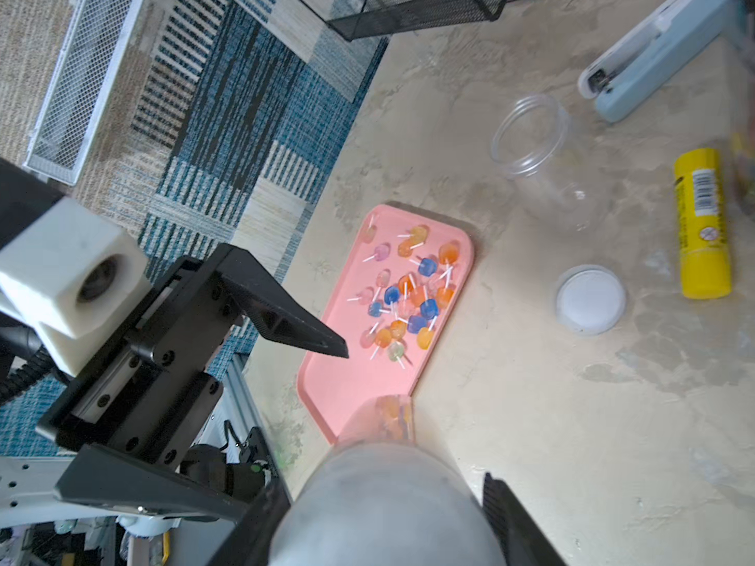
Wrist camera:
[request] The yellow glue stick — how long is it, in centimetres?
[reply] Approx. 10.1 centimeters.
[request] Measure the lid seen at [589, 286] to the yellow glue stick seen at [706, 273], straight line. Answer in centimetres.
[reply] Approx. 7.9 centimeters.
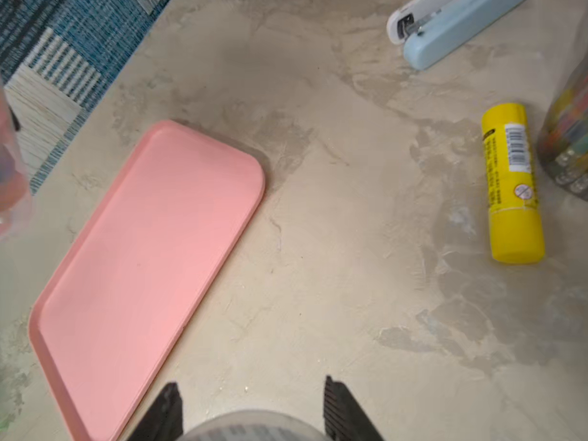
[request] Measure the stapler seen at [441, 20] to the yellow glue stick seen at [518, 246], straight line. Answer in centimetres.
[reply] Approx. 17.8 centimeters.
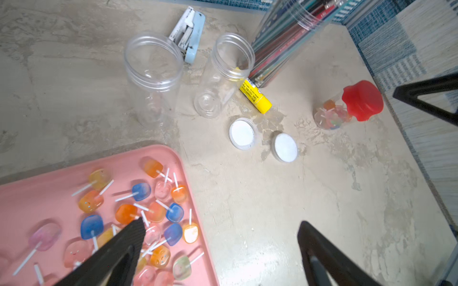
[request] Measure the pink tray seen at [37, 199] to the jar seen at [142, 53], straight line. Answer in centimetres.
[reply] Approx. 18.6 centimeters.
